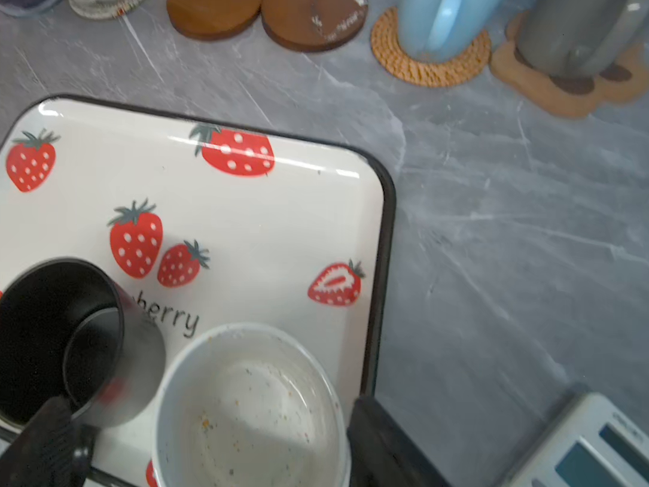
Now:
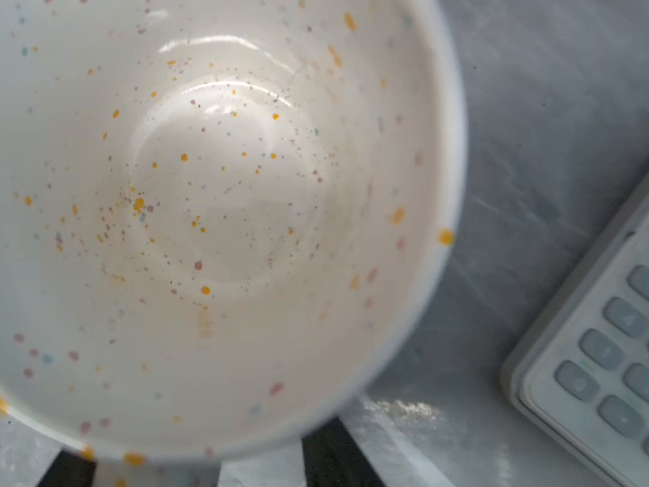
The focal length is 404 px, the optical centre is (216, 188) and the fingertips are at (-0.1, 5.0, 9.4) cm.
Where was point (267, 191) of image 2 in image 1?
[278, 437]
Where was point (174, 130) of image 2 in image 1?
[234, 383]
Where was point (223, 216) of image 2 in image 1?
[251, 445]
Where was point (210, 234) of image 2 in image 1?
[242, 454]
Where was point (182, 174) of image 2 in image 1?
[233, 412]
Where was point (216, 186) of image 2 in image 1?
[250, 425]
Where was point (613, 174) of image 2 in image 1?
out of view
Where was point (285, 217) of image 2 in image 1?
[285, 457]
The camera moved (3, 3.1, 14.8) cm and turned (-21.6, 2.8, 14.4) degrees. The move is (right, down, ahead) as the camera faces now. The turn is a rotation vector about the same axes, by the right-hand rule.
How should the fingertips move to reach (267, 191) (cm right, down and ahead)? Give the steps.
Same point in image 1: (278, 437)
Lens distortion: small, but non-square pixels can throw off triangulation
Depth by eye ≈ 13.8 cm
Right of the camera = (x − centre x) × depth ÷ focal length = (267 − 216) × 13.8 ÷ 404 = 1.7 cm
Down from the camera = (y − centre y) × depth ÷ focal length = (191 − 188) × 13.8 ÷ 404 = 0.1 cm
Offset = (right, down, depth) − fingertips = (1.7, 0.1, 13.8) − (-0.1, 5.0, 9.4) = (1.8, -4.9, 4.4) cm
Between the fingers? no
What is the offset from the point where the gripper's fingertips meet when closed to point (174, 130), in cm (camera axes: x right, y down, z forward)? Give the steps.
Same point in image 1: (234, 383)
Lens distortion: small, but non-square pixels can throw off triangulation
Depth by eye ≈ 14.2 cm
Right of the camera = (x − centre x) × depth ÷ focal length = (174 − 216) × 14.2 ÷ 404 = -1.5 cm
Down from the camera = (y − centre y) × depth ÷ focal length = (130 − 188) × 14.2 ÷ 404 = -2.0 cm
Offset = (right, down, depth) − fingertips = (-1.5, -2.0, 14.2) − (-0.1, 5.0, 9.4) = (-1.4, -7.0, 4.8) cm
Between the fingers? no
